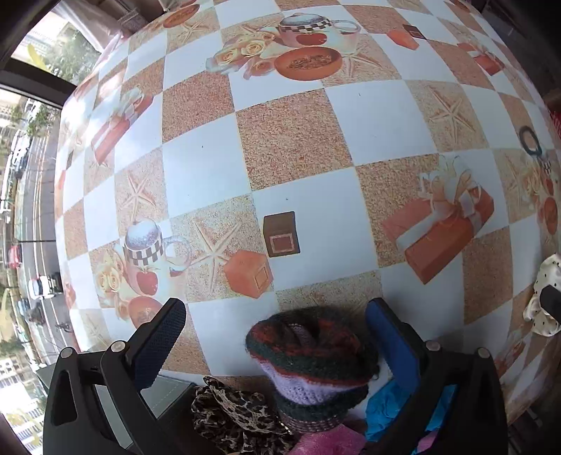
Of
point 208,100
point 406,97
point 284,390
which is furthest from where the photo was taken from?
point 208,100

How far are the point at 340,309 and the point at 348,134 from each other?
107mm

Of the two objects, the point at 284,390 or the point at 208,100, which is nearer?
the point at 284,390

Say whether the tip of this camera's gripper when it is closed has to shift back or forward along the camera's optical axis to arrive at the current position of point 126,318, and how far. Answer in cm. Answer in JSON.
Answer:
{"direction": "forward", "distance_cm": 2.4}

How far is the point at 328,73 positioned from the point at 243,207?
0.379ft

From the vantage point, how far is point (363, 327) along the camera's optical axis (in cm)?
11.8

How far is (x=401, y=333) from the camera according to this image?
0.07 m

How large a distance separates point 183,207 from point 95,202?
0.12m

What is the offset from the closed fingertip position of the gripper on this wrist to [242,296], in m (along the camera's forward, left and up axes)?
(0.001, 0.020, -0.002)

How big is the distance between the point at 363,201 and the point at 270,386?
0.461ft

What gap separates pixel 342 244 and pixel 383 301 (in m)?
0.04

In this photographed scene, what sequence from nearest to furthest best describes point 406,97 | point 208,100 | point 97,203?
1. point 406,97
2. point 208,100
3. point 97,203

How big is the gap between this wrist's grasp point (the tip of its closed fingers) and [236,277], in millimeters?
26

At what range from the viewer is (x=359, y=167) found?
4.58 inches

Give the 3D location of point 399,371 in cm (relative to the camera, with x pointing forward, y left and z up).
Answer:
(6.6, -5.2, -5.5)

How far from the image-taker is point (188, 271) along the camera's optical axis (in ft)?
0.45

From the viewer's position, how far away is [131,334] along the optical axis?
15.5 centimetres

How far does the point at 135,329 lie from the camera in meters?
0.15

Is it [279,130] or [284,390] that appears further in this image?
[279,130]

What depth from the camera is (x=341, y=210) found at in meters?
0.12

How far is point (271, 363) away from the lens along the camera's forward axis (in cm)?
8.5

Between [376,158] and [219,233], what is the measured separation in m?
0.11

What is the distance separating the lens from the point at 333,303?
0.397 ft

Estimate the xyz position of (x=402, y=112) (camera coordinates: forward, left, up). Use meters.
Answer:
(0.108, -0.086, 0.086)

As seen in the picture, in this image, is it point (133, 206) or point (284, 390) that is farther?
point (133, 206)

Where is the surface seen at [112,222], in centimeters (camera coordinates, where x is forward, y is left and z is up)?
(15.5, 14.8, 1.5)

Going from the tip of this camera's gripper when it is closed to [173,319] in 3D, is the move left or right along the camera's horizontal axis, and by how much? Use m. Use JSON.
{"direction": "left", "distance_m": 0.051}
